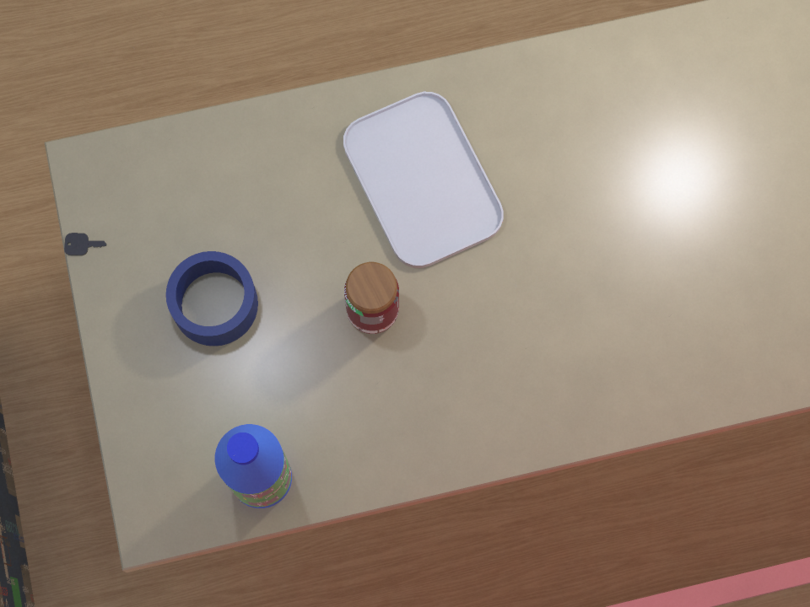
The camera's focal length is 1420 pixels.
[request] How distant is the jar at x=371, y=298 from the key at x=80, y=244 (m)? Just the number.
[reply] 0.36
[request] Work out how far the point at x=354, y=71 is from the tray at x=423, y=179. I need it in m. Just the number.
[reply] 0.82
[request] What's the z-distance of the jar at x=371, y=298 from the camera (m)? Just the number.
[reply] 1.52
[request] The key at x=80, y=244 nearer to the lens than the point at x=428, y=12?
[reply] yes
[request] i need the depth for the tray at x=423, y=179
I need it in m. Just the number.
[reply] 1.66
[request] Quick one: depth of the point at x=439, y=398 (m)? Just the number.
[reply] 1.59
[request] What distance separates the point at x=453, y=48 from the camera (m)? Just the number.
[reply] 2.44
